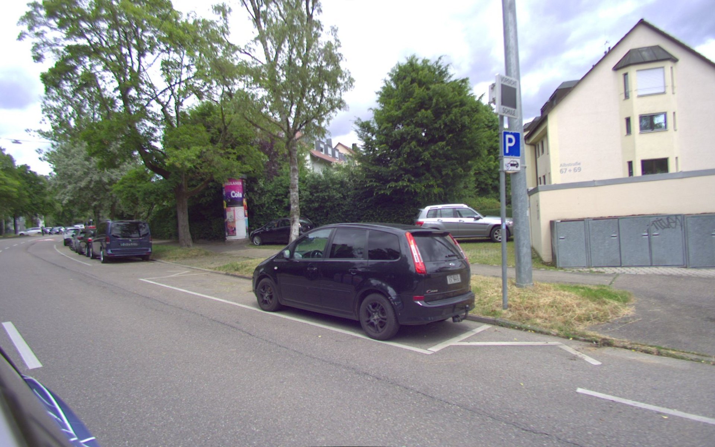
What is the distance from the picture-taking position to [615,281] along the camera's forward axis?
7952 millimetres

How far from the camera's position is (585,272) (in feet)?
30.1

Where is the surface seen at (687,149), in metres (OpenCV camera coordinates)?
(20.57, -4.30, 22.77)

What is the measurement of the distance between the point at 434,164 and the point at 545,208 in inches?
475

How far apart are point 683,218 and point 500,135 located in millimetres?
6262

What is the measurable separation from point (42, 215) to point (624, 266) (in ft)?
334

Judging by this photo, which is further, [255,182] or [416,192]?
[255,182]

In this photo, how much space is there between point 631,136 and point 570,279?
66.8ft

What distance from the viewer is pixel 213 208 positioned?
25.3 m

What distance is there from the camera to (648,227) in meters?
9.07

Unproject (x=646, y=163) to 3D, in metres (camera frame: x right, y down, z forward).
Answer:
(19.91, -3.87, 25.14)

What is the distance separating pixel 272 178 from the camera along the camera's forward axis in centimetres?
2587

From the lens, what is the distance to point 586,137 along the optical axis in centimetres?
2434

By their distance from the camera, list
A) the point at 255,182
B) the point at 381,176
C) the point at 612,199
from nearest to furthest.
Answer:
the point at 612,199 < the point at 381,176 < the point at 255,182

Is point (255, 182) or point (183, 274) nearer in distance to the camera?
point (183, 274)

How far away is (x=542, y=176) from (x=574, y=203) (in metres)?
21.4

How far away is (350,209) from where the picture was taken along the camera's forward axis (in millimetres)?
24178

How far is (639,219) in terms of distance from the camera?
30.0 ft

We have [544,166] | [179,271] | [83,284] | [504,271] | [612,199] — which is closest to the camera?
[504,271]

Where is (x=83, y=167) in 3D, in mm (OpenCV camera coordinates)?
(-20511, -4054, 28402)

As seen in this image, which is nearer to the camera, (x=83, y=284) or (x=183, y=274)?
(x=83, y=284)

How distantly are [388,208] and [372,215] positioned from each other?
45.2 inches

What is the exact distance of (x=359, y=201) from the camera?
2410 centimetres
